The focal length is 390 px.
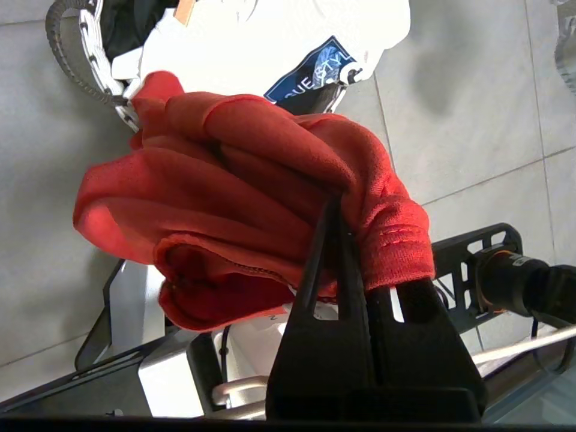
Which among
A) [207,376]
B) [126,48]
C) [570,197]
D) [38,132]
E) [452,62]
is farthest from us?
[570,197]

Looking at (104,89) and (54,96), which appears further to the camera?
(54,96)

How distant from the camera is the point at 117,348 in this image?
632mm

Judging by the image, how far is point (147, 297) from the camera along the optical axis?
629mm

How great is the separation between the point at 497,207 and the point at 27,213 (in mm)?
1275

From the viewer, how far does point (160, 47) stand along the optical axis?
21.78 inches

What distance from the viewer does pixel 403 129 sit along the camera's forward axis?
108.8 cm

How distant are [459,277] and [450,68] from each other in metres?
0.783

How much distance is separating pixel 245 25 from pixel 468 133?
33.86 inches

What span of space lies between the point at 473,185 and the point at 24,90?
1169 millimetres

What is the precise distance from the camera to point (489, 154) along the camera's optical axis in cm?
120.4

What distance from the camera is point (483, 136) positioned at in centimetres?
118.9

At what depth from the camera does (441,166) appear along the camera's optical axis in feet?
3.760

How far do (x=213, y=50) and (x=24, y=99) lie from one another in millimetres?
465

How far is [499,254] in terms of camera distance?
22.78 inches

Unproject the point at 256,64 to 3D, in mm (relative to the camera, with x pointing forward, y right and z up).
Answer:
(575, -44, 219)

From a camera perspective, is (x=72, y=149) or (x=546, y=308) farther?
(x=72, y=149)

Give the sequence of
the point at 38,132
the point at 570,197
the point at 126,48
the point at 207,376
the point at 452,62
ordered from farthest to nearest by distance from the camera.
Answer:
the point at 570,197 > the point at 452,62 > the point at 38,132 > the point at 126,48 > the point at 207,376

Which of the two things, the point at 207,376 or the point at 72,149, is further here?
the point at 72,149

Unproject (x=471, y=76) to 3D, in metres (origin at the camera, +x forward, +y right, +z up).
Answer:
(1.150, 0.560, 0.425)

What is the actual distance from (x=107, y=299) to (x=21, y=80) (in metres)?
0.483

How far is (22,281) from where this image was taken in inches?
32.70

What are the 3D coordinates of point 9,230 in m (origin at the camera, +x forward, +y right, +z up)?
(0.816, -0.544, -0.029)
